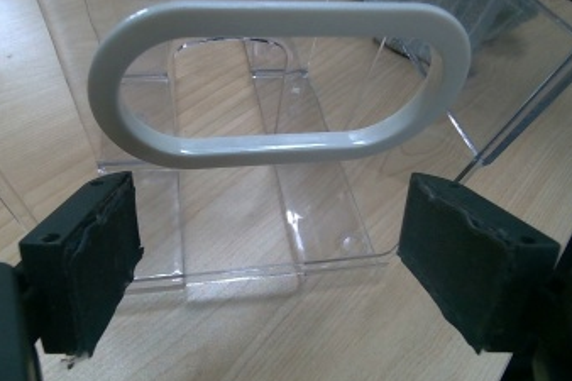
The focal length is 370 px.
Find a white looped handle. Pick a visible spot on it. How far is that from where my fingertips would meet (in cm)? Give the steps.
Where the fingertips would meet: at (279, 206), depth: about 11.2 cm
White looped handle: at (171, 21), depth: about 6.4 cm
Ahead = object depth - fingertip depth = 6.4 - 11.2 = -4.8 cm
Right of the fingertips: about -2.3 cm
Down from the fingertips: about -3.3 cm
Distance = sqrt(ahead^2 + right^2 + down^2) = sqrt((-4.8)^2 + (-2.3)^2 + (-3.3)^2) = 6.3 cm
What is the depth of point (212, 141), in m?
0.090
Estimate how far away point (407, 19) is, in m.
0.061
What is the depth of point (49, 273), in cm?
7.0
